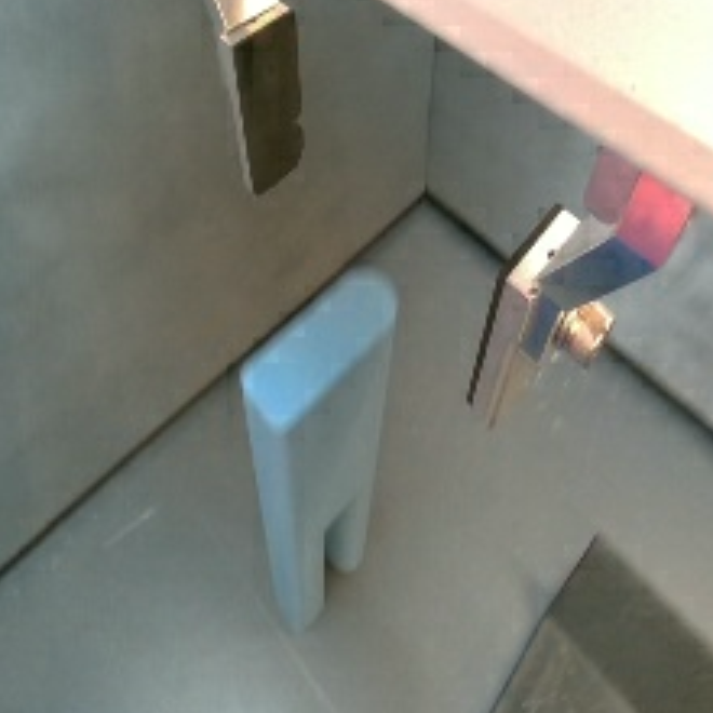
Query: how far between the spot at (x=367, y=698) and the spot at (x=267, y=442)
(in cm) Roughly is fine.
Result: roughly 15cm
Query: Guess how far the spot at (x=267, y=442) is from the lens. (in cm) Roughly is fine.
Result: roughly 15cm
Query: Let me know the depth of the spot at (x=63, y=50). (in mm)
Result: roughly 261mm
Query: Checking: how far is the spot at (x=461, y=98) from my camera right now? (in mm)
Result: roughly 396mm
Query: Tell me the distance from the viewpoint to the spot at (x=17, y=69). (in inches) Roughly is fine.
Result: roughly 10in
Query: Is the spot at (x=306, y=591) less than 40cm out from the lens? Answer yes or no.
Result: yes
